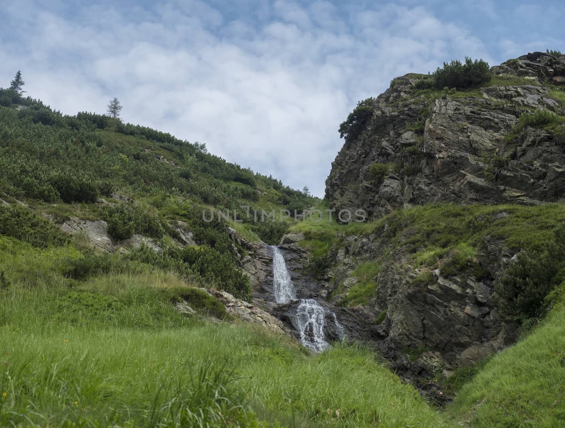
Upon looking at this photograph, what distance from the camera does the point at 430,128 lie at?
72.5 ft

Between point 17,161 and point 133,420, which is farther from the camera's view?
point 17,161

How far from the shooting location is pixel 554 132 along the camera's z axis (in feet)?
54.6

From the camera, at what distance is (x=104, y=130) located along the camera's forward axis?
45.5m

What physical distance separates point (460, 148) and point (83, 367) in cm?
2256

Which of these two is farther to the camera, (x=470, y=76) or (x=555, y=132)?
(x=470, y=76)

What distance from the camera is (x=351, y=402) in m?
4.26

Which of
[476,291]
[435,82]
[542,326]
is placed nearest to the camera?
[542,326]

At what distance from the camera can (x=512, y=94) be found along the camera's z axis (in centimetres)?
2395

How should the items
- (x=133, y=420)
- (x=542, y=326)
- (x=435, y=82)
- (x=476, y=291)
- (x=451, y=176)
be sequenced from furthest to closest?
(x=435, y=82) → (x=451, y=176) → (x=476, y=291) → (x=542, y=326) → (x=133, y=420)

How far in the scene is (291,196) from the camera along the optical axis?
4991 centimetres

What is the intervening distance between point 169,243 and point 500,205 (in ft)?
51.3

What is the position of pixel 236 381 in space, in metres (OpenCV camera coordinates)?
(-0.50, 1.81, 3.57)

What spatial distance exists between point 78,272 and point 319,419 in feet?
27.5

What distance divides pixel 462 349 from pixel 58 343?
11.0 metres

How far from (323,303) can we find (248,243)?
1019cm

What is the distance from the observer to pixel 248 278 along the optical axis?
52.2 feet

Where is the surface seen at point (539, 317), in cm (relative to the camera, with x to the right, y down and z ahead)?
(679, 274, 877)

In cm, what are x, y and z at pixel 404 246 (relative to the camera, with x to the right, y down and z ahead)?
(590, 155, 1600)

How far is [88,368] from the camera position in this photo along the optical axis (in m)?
3.11

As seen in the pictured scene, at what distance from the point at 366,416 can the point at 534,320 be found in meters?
7.42

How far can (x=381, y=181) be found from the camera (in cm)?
2530

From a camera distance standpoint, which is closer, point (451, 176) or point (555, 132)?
point (555, 132)
